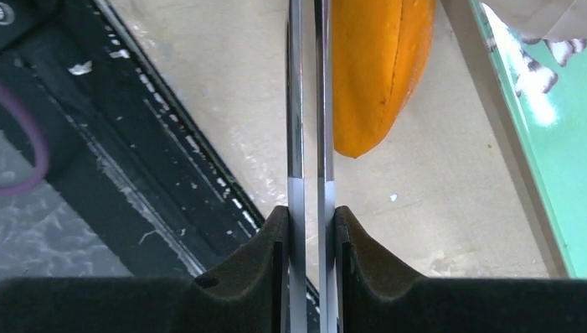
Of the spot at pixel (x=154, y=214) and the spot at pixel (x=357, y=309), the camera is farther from the spot at pixel (x=154, y=214).
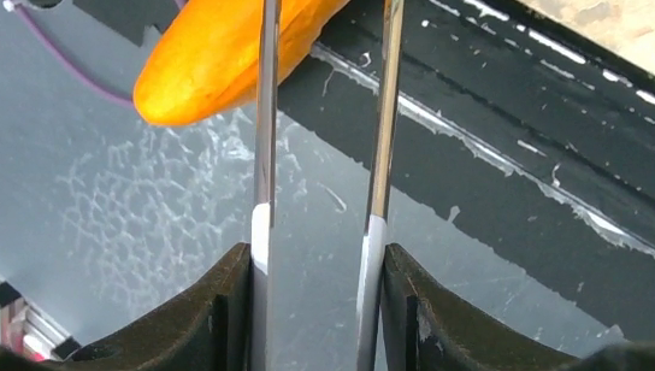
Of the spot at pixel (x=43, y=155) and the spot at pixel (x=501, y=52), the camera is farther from the spot at pixel (x=43, y=155).
